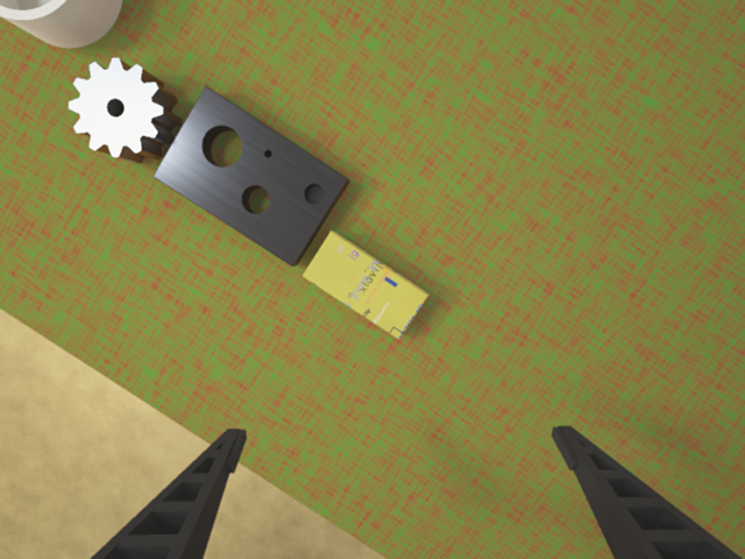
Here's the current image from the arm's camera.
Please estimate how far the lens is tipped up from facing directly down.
6 degrees
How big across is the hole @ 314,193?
1 cm
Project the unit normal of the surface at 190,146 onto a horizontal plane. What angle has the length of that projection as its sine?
0 degrees
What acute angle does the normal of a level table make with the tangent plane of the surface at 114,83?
90 degrees
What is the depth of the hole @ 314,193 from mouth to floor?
1 cm
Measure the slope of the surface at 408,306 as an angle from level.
0 degrees
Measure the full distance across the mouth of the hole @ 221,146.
2 cm
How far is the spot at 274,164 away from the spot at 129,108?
8 cm
